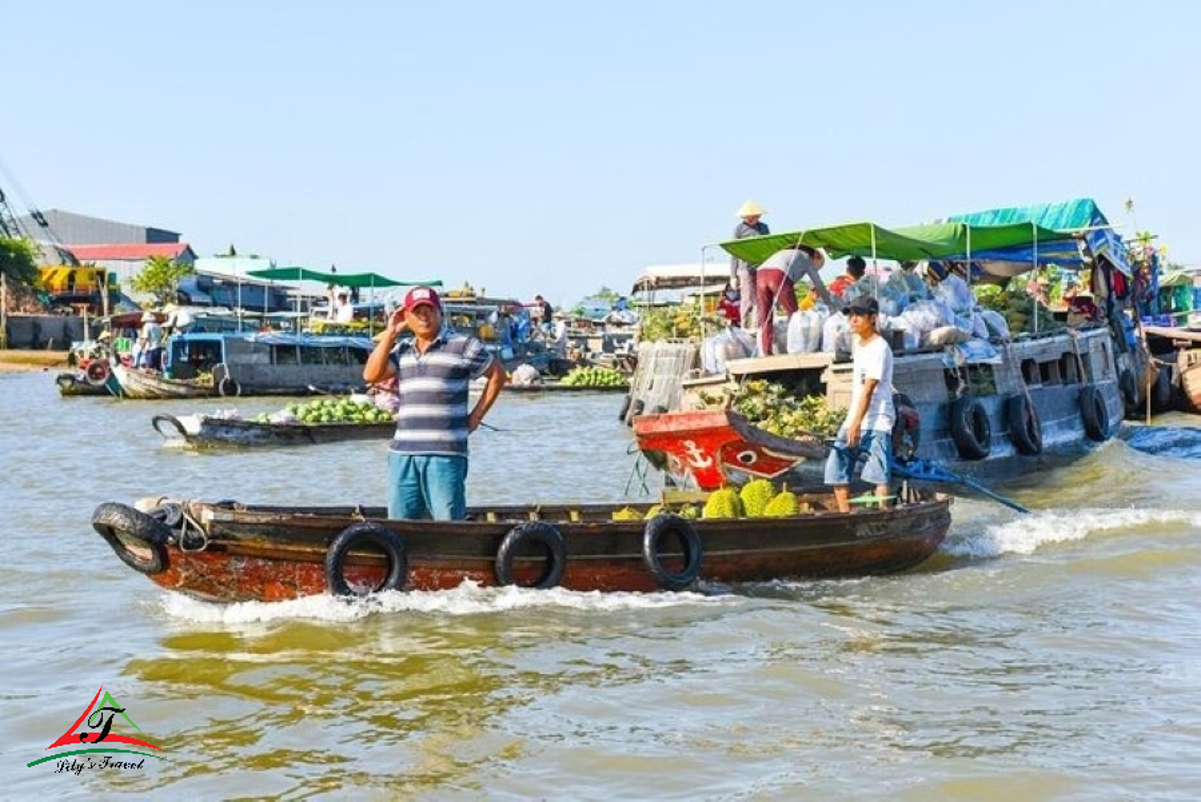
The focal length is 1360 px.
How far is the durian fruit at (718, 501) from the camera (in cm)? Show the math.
Edges: (701, 508), (741, 508)
Actual span: about 25.0 cm
Span in the image = 741 - 701 = 40 px
Distance = focal length * actual span / span in the image = 1360 * 25.0 / 40 = 850.0 cm
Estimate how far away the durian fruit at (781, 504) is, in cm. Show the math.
Edges: (764, 508), (800, 508)
Actual span: about 22.7 cm
Span in the image = 800 - 764 = 36 px
Distance = focal length * actual span / span in the image = 1360 * 22.7 / 36 = 857.6 cm
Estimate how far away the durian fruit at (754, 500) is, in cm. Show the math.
Edges: (757, 478), (757, 516)
Actual span: about 24.7 cm
Span in the image = 516 - 478 = 38 px
Distance = focal length * actual span / span in the image = 1360 * 24.7 / 38 = 884.0 cm
